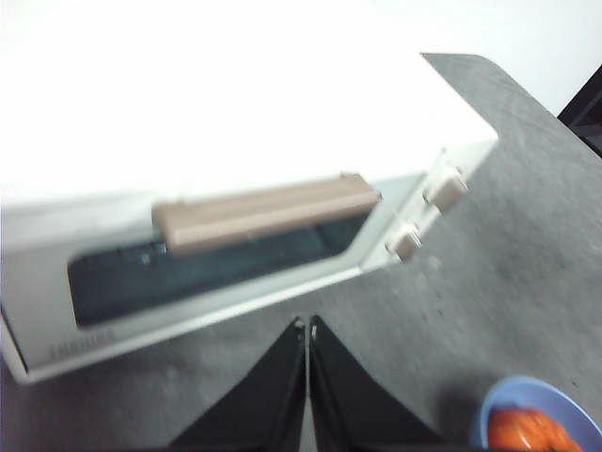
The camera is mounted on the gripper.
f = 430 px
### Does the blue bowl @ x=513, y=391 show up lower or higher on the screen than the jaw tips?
lower

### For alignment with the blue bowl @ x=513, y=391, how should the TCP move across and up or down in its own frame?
187 mm right; 209 mm down

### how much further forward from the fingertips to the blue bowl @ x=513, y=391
212 mm

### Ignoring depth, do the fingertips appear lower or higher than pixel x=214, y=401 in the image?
higher

